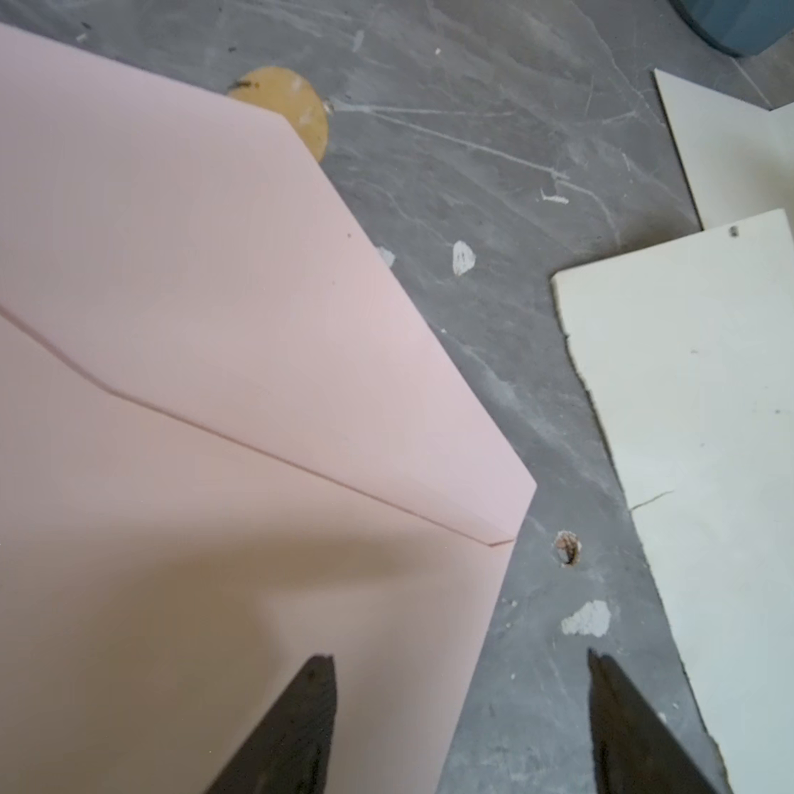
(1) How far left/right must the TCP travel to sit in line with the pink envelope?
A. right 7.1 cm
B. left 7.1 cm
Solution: B. left 7.1 cm
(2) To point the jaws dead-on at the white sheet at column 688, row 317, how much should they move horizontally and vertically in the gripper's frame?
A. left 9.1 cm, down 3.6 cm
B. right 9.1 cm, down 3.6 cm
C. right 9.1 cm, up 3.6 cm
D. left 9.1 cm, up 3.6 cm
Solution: C. right 9.1 cm, up 3.6 cm
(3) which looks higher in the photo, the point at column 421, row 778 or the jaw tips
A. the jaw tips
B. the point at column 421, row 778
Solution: A. the jaw tips
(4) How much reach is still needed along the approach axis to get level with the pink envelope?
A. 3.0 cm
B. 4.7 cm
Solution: A. 3.0 cm
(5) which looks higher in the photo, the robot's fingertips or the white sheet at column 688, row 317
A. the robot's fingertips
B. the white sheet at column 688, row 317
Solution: B. the white sheet at column 688, row 317
